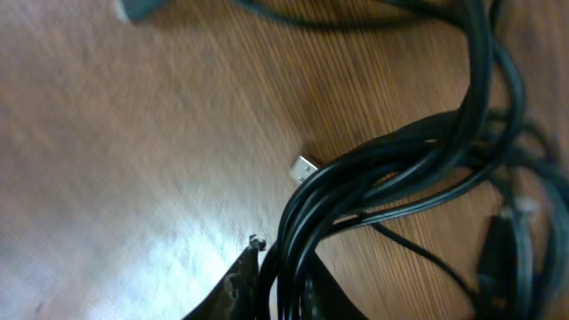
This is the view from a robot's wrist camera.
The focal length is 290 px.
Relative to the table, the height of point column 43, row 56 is 0.0 centimeters.
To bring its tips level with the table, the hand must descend 5.5 centimeters.
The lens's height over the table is 13.1 centimeters.
